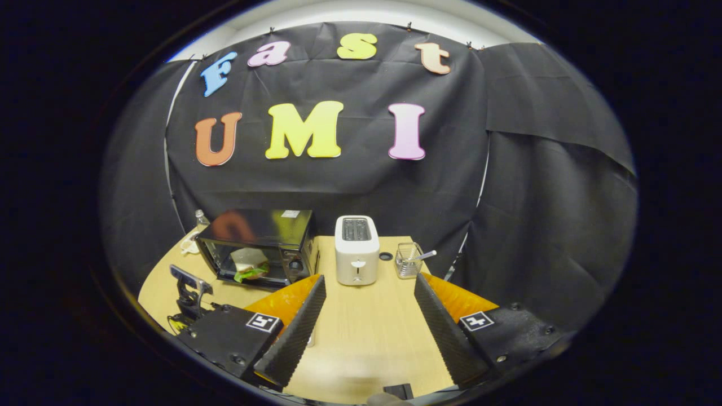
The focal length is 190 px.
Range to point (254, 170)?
27.0 in
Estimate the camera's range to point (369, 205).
31.5 in
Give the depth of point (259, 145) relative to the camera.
25.7 in
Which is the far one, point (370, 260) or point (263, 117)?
point (263, 117)
